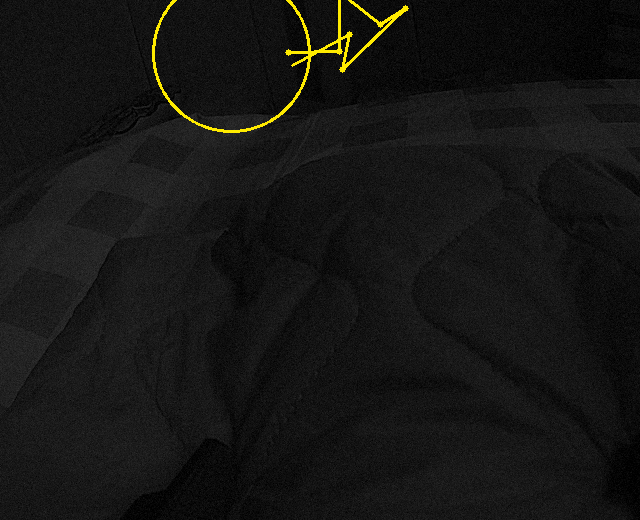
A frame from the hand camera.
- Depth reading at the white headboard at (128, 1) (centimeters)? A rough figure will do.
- 104cm.
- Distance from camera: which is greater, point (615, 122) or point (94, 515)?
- Point (615, 122).
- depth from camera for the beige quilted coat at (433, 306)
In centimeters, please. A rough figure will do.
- 13cm.
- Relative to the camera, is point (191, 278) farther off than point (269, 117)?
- No.
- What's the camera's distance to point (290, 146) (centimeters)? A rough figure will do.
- 45cm.
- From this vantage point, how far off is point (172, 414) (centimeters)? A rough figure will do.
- 13cm.
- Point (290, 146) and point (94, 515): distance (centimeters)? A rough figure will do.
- 40cm.
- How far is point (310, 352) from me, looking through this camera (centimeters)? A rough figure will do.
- 13cm.
